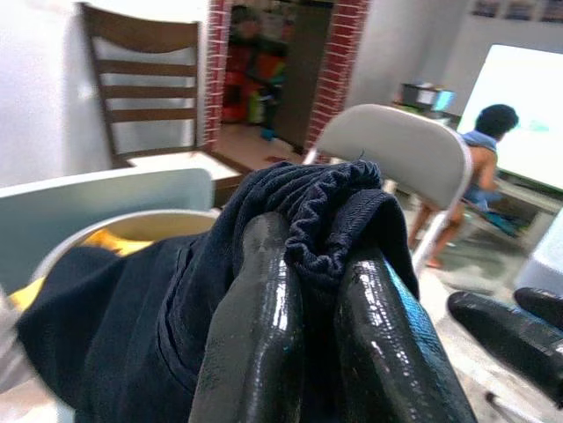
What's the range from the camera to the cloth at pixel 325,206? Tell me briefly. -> The cloth at pixel 325,206 sits 0.082 m from the camera.
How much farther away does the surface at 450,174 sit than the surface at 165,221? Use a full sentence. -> The depth gap between the surface at 165,221 and the farther surface at 450,174 is 0.249 m.
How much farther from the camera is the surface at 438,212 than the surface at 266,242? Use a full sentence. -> The depth gap between the surface at 266,242 and the farther surface at 438,212 is 0.795 m.
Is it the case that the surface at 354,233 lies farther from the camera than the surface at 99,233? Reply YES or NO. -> NO
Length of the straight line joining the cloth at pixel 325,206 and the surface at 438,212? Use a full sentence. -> Going straight from the cloth at pixel 325,206 to the surface at 438,212 covers 0.873 m.
